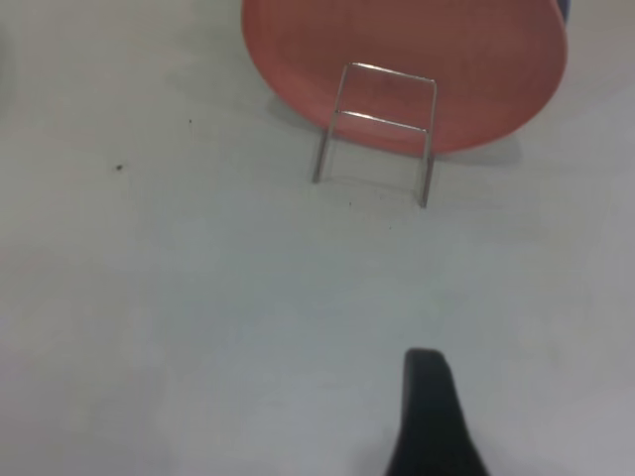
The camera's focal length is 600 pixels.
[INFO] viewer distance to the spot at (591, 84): 49 centimetres
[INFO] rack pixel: (382, 118)
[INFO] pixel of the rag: not in this picture
